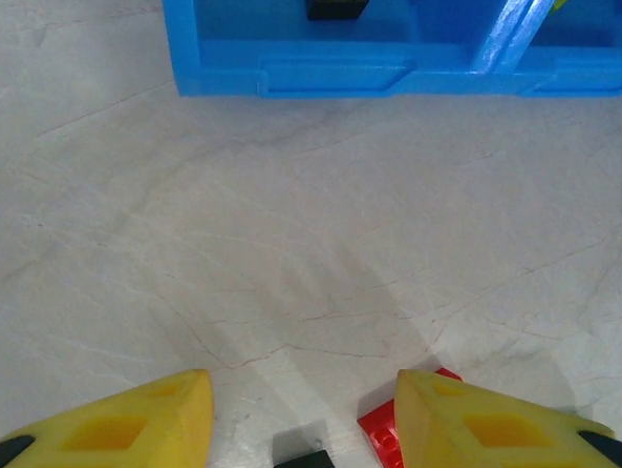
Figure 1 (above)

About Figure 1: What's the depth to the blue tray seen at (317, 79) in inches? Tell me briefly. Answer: Around 8.1 inches.
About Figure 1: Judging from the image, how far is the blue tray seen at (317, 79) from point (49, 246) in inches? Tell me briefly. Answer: Close to 6.4 inches.
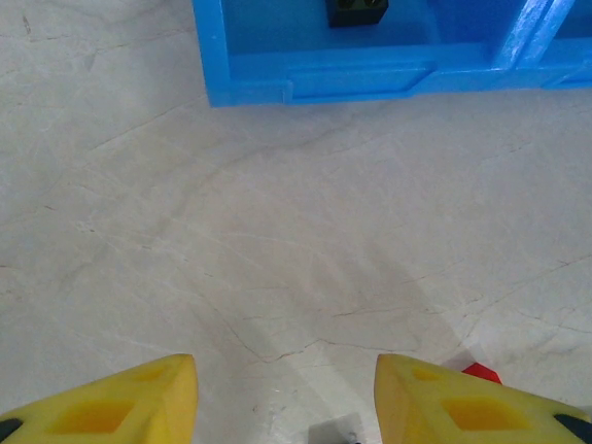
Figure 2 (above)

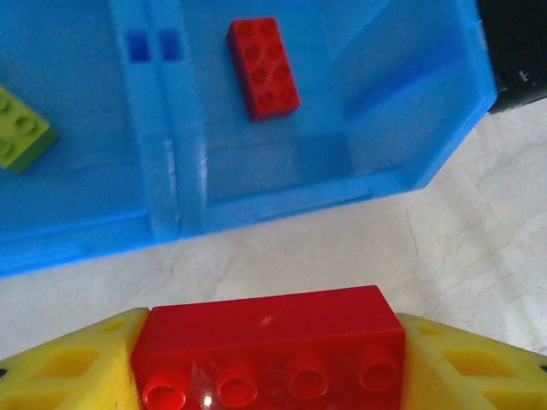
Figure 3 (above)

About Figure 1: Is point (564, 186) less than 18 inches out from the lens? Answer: Yes.
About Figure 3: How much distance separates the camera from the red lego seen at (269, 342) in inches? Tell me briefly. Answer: Looks like 2.9 inches.
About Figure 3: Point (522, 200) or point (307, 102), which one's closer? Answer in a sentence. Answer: Point (307, 102) is the nearer one.
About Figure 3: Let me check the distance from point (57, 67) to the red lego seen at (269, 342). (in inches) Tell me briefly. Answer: Close to 8.3 inches.
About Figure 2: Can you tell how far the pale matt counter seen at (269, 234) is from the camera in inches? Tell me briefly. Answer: Depth: 9.5 inches.
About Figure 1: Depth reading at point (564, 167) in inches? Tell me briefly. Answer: Looks like 11.0 inches.
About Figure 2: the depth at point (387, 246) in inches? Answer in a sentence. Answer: Its depth is about 9.8 inches.
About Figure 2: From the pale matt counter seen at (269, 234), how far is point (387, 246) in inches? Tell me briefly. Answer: Estimated: 2.9 inches.
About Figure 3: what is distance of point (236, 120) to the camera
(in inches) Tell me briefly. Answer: 9.1 inches from the camera.
